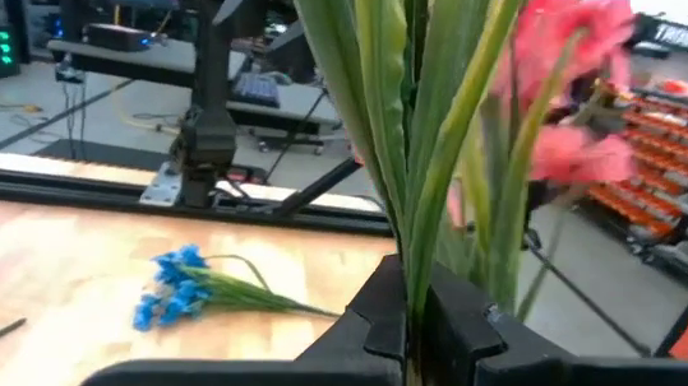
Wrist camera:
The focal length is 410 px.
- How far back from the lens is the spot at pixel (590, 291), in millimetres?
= 2514
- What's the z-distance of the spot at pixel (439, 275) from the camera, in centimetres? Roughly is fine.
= 9
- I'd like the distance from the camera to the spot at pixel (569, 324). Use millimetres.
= 2130
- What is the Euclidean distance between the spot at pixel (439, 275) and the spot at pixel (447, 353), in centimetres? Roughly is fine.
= 2
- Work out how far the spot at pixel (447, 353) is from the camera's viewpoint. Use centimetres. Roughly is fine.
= 7
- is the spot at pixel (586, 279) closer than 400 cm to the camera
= yes
